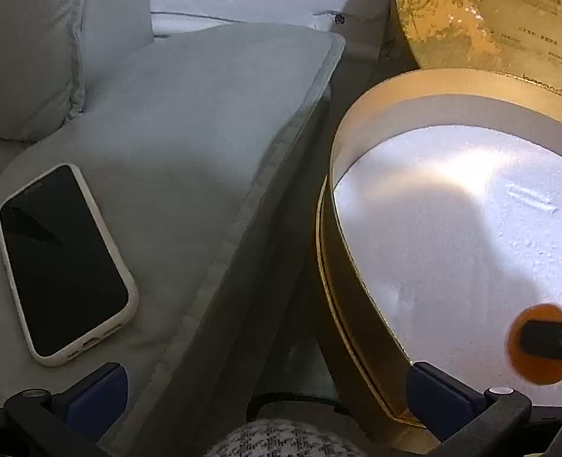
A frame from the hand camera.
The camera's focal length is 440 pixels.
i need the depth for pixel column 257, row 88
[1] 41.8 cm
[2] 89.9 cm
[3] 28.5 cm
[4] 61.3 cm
1
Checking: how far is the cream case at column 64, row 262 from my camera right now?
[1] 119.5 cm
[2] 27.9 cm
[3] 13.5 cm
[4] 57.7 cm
2
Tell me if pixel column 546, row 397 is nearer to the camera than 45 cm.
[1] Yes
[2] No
1
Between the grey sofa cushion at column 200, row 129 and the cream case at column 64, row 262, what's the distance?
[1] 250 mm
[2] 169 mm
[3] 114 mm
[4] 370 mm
2
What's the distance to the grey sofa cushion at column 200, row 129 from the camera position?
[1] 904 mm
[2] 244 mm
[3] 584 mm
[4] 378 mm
4
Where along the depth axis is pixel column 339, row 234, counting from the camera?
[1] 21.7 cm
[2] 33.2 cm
1
